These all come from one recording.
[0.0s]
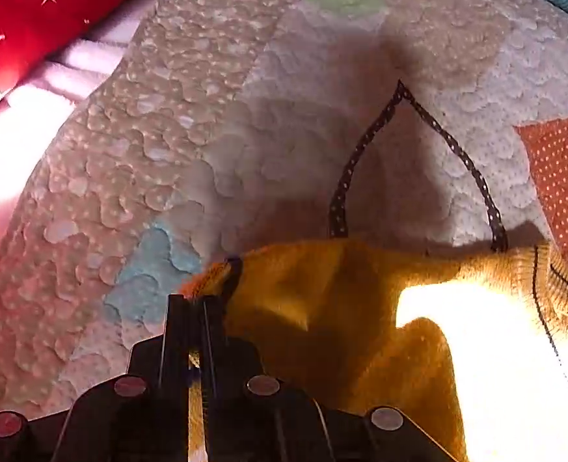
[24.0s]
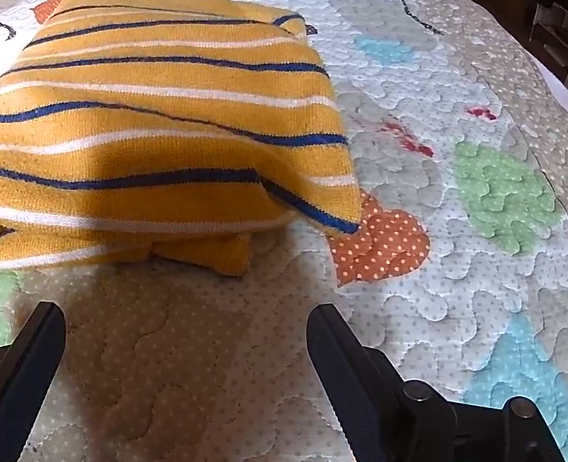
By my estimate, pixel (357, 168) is 23 centimetres from the camera.
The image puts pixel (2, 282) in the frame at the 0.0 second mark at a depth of 18 centimetres.
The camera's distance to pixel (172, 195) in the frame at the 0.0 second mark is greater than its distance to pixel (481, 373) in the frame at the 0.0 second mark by 4 centimetres.
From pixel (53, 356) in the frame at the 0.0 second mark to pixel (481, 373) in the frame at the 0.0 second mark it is 21 centimetres.
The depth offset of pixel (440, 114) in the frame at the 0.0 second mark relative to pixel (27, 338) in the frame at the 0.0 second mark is 5 centimetres.
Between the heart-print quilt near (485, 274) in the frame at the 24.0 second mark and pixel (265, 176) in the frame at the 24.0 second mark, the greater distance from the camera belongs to the heart-print quilt near (485, 274) in the frame at the 24.0 second mark.
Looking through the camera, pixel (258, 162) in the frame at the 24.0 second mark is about 16 centimetres away.
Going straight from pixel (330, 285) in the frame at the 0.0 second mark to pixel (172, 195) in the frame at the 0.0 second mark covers 9 centimetres.
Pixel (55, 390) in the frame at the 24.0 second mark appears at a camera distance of 13 centimetres.
